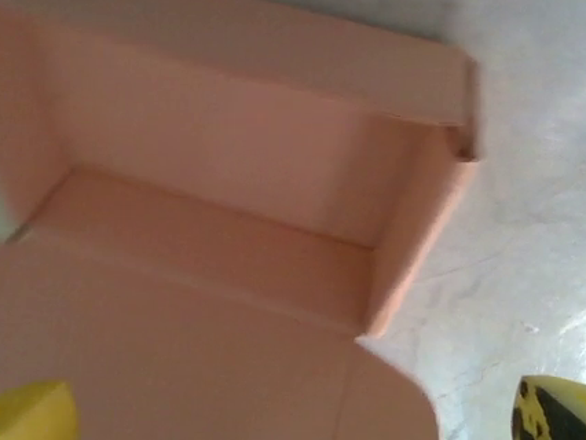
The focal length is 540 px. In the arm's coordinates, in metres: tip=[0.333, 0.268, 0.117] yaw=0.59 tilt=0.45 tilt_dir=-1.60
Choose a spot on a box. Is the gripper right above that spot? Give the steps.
Box: pixel (227, 172)
Going straight down, the gripper lands at: (387, 64)
Gap right in the picture ≈ -0.056 m
Gap up in the picture ≈ -0.059 m
Picture right, in the arm's axes = (cos(yaw), sin(yaw)) = (cos(0.59), sin(0.59)) = (0.831, 0.556)
Picture up, in the arm's axes = (-sin(yaw), cos(yaw)) = (-0.556, 0.831)
Move = gap right · picture right + gap up · picture up = -0.056 · (0.831, 0.556) + (-0.059) · (-0.556, 0.831) = (-0.014, -0.080) m
Goal = tip + move = (0.333, 0.268) + (-0.014, -0.080) = (0.319, 0.188) m
Length of the move = √((-0.014)² + (-0.080)²) = 0.081 m
Lined up (within 0.02 m)? 0.081 ≥ 0.02, so no
